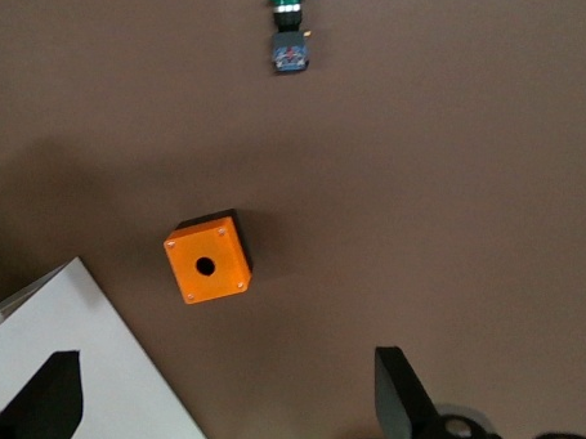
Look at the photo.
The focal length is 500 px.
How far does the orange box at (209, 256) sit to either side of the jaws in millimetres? 43 left
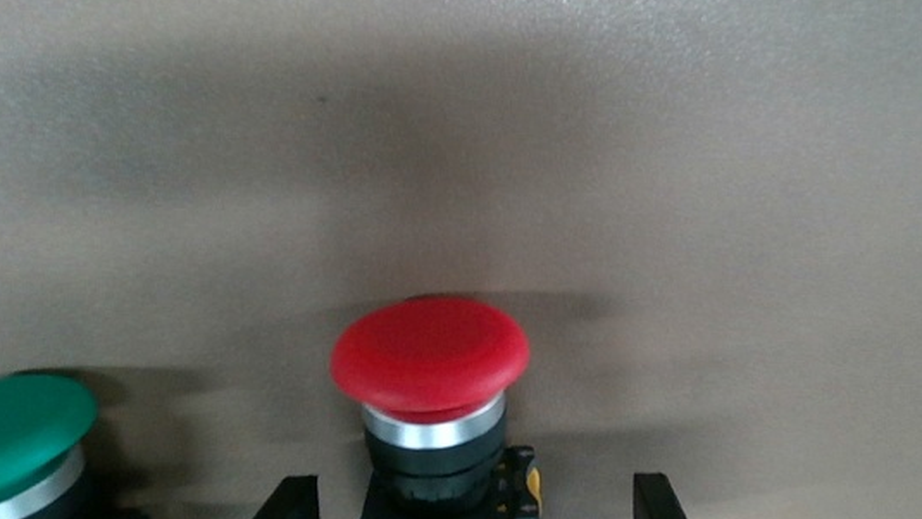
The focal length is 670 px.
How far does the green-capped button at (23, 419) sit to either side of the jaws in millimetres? 94 left
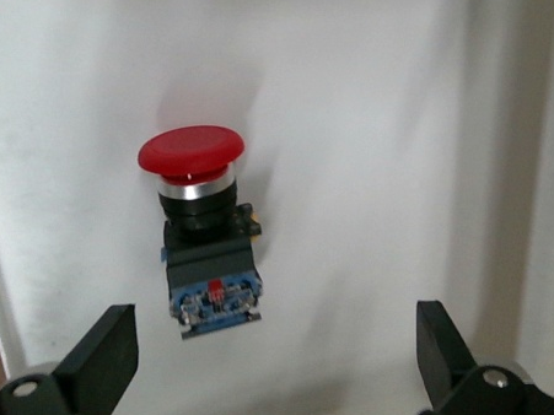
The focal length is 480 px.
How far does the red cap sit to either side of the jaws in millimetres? 33 left
